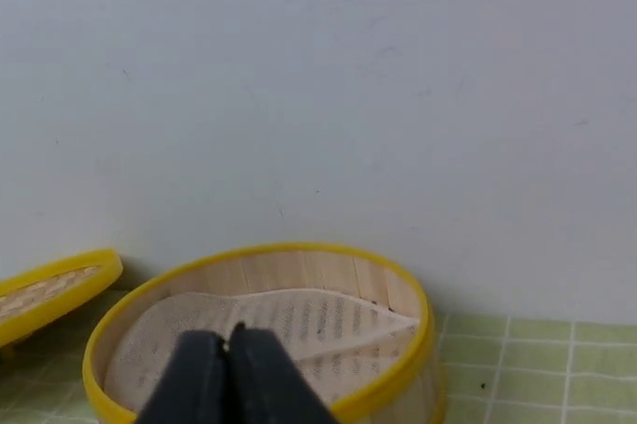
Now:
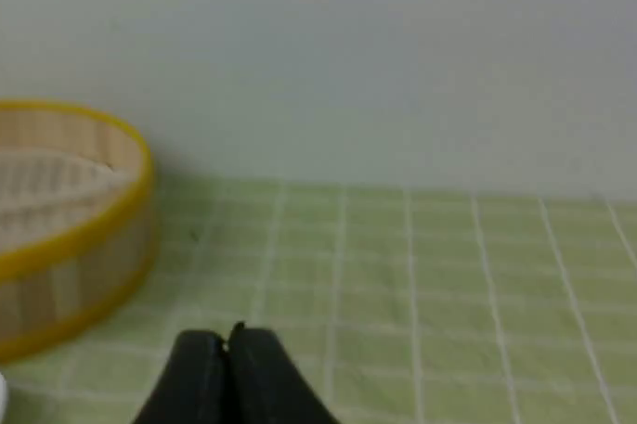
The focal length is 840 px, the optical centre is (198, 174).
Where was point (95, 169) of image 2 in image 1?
[375, 311]
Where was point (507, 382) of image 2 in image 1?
out of view
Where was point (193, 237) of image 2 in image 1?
[482, 388]
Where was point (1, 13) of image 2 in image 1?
[287, 172]
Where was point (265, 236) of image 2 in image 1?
[558, 388]
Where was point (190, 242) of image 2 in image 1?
[479, 393]
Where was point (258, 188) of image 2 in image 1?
[548, 332]
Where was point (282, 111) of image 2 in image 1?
[568, 255]
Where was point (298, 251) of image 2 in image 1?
[596, 407]
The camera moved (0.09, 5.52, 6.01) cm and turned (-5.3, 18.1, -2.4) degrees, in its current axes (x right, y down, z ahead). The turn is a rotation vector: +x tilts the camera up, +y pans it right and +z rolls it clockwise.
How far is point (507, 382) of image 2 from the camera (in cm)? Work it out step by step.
Same point in image 1: out of view, so can't triangulate
Depth ≈ 44.8 cm
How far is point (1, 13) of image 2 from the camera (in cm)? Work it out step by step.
Same point in image 1: (287, 172)
Lens distortion: small
Corrected for the turn = (287, 172) rotated by (5.3, -18.1, 2.4) degrees = (20, 91)
Disparity in y = 91 - 13 = 78 px
Pixels from centre = 91 - 174 = -83 px
Depth = (focal length · move down - pixels from centre · move ahead) / disparity = (840 · 5.52 - (-83) · 6.01) / 78 = (4636.8 - (-498.83)) / 78 = 5135.63 / 78 = 65.8 cm
